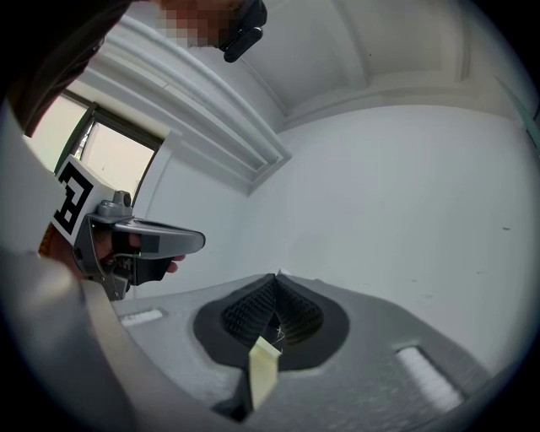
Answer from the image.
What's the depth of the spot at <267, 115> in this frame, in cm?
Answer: About 175.3 centimeters from the camera.
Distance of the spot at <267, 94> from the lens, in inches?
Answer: Roughly 67.4 inches.
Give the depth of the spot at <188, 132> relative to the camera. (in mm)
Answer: That's 1001 millimeters.
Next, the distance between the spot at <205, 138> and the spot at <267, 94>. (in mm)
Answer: approx 1485 millimeters
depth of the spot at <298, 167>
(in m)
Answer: It's about 1.253 meters away.
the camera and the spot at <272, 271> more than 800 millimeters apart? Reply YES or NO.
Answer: YES
